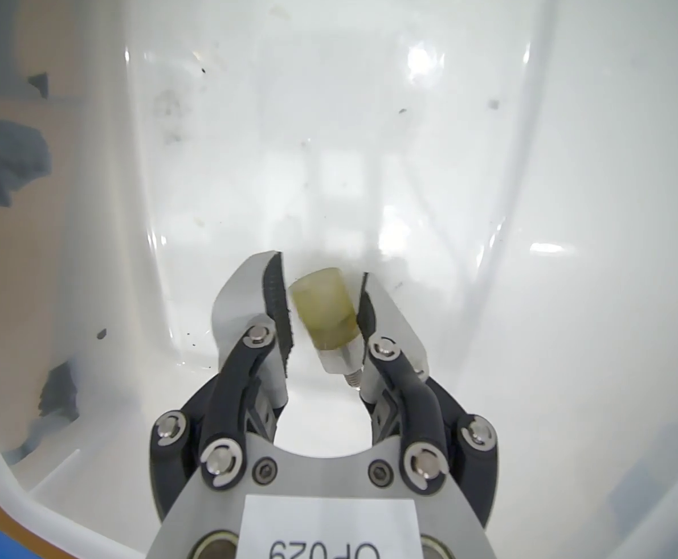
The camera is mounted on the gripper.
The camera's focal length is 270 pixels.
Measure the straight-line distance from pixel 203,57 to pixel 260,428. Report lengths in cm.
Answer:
Around 14.8 cm.
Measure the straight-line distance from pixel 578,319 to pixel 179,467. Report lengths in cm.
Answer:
Around 16.7 cm.
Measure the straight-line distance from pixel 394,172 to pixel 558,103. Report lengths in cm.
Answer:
Around 6.5 cm.
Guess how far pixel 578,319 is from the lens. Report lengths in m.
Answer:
Around 0.129 m.
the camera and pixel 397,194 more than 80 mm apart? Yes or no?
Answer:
Yes.
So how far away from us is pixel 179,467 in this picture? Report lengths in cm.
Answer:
Around 6.0 cm.
